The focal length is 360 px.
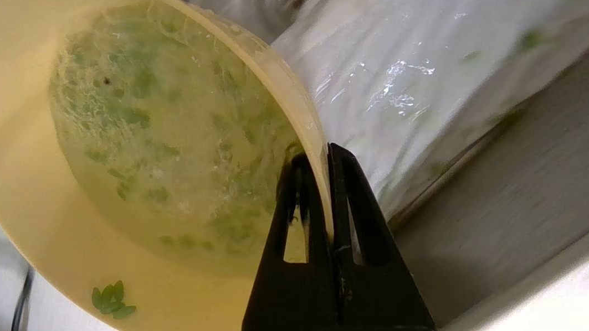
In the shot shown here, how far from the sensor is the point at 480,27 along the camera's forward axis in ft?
1.15

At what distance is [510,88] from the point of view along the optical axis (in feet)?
1.19

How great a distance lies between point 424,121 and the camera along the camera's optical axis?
1.268 feet

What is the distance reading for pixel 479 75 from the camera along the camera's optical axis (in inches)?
14.44

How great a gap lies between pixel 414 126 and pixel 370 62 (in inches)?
3.29

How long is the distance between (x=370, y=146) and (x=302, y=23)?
15.5 centimetres

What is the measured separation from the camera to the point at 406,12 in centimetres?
35.4

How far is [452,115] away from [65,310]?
17.69 inches

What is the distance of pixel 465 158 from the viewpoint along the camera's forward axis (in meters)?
0.40

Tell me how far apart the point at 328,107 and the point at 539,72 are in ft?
0.69

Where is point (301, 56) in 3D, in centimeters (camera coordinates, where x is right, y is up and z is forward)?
(0.8, 12.3, 40.3)

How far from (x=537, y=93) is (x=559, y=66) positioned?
2.9 centimetres

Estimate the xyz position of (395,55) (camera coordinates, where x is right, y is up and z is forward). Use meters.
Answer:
(0.103, 0.114, 0.367)

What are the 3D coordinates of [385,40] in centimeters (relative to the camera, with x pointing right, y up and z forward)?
(9.3, 12.8, 36.5)

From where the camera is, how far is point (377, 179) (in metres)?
0.41

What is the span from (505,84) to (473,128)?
0.05 m

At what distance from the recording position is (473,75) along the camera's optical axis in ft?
1.21

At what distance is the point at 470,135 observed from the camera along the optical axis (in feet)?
1.28
